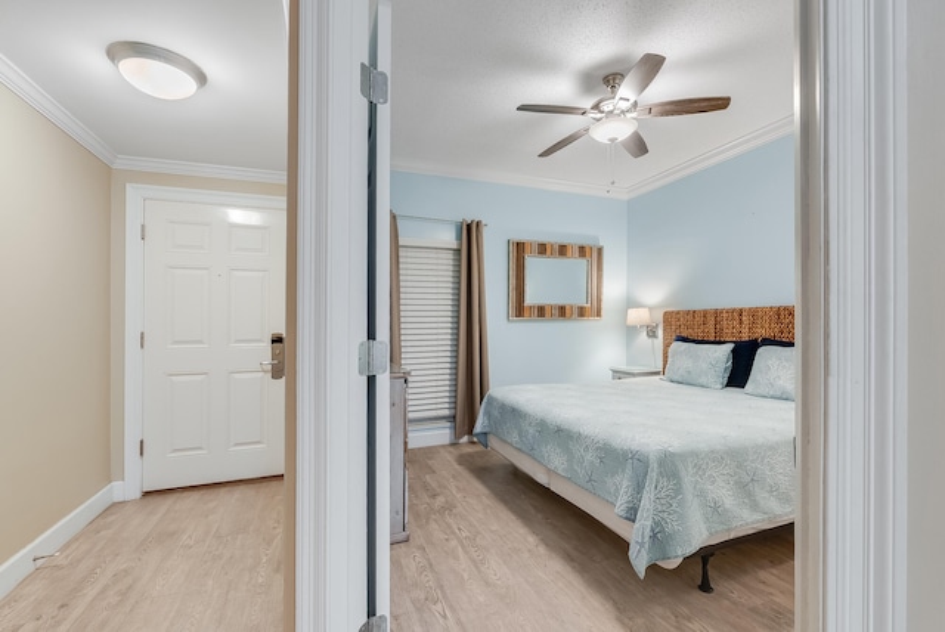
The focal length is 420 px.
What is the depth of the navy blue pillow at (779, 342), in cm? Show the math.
Endpoints: (759, 341), (794, 343)
True size ≈ 25.8 cm
Size in the image = √((794 − 759)² + (343 − 341)²) = 35 px
Depth = focal length × true size ÷ size in the image = 420 × 25.8 ÷ 35 = 309.6 cm
